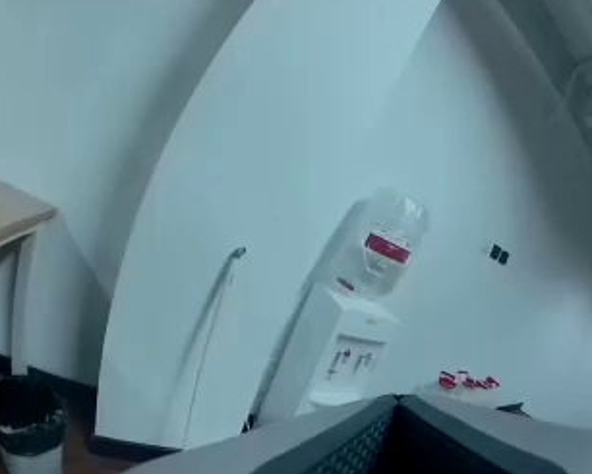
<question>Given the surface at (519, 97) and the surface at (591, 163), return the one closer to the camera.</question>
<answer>The surface at (519, 97)</answer>
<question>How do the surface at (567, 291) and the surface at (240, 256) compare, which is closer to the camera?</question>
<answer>The surface at (240, 256)</answer>
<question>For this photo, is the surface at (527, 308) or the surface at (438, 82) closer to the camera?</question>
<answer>The surface at (438, 82)</answer>
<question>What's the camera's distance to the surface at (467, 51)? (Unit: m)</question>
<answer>1.26 metres</answer>
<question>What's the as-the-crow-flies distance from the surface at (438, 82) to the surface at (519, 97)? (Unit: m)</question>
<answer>0.75 metres</answer>
